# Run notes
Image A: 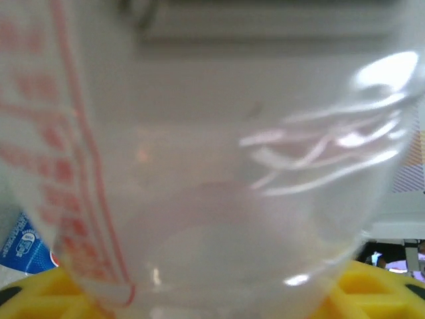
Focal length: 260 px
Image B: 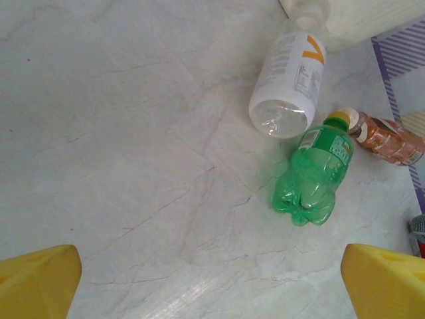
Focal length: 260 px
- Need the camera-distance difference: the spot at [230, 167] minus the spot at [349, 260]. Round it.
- Around 18 cm
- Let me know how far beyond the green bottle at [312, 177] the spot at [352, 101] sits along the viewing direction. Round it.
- Around 18 cm
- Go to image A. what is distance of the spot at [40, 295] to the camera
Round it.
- Around 6 cm
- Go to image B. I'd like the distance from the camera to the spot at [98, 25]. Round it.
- Around 21 cm
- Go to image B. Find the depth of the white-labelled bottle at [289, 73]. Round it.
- Around 25 cm
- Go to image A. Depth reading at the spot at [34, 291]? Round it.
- Around 6 cm
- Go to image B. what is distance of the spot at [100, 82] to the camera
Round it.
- Around 21 cm
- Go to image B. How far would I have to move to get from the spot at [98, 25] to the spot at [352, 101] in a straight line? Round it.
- Around 41 cm
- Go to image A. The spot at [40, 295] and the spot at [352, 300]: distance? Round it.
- Around 7 cm
